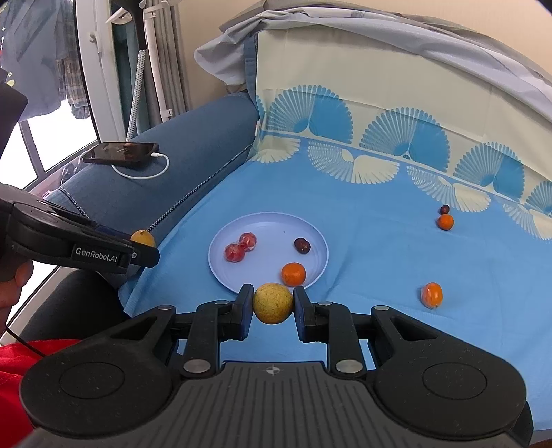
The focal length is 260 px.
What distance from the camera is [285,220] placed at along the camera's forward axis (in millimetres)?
485

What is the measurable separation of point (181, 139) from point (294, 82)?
1.275 feet

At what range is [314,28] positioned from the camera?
0.562 meters

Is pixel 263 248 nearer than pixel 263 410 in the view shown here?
No

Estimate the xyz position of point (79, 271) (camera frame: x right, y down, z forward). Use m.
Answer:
(-0.353, 0.072, 0.366)

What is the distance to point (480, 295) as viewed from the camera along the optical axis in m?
0.338

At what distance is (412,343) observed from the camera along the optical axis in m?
0.062

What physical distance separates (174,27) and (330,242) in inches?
43.18

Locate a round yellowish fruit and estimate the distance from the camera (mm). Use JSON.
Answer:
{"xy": [272, 303], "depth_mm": 122}

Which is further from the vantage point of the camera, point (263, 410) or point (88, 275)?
point (88, 275)

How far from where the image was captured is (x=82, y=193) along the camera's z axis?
0.335m

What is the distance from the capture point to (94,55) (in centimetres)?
70.7

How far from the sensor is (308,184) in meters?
0.612

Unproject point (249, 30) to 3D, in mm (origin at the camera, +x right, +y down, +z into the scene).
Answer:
(-76, -625, 620)

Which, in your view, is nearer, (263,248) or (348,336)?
(348,336)

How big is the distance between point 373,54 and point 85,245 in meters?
0.750

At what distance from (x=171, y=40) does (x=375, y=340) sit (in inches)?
47.74

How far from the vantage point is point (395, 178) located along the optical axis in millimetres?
623
